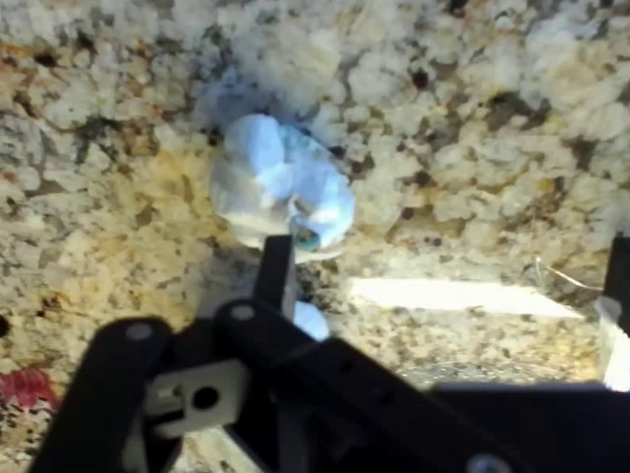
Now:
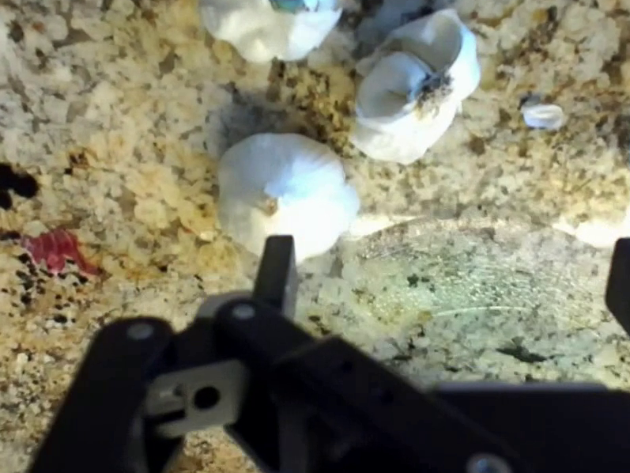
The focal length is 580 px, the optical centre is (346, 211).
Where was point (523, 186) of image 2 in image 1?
[527, 349]
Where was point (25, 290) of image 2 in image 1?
out of view
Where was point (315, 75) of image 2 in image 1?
hidden
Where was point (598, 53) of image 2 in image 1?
[611, 223]
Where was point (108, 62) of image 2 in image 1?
[82, 213]
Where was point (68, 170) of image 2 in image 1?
[40, 312]
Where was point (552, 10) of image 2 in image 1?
[559, 180]
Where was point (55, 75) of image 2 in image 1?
[27, 223]
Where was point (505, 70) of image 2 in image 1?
[507, 235]
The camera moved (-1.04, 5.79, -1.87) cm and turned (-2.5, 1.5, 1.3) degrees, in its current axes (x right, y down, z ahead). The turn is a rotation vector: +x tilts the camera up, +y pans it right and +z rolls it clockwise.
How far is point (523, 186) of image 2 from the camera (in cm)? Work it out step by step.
In image 1: (527, 349)
Lens distortion: small
Without the rotation = (527, 349) rotated by (2.5, -1.5, -1.3) degrees = (512, 318)
Parallax in y = 318 - 186 = 132 px
Pixels from centre = 318 - 211 = 107 px
Depth = (focal length * move down - pixels from centre * move ahead) / parallax = (580 * 5.79 - 107 * (-1.87)) / 132 = (3358.2 - (-200.09)) / 132 = 3558.29 / 132 = 27.0 cm
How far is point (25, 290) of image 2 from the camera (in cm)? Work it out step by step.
In image 1: out of view, so can't triangulate
Depth by eye: about 32.2 cm
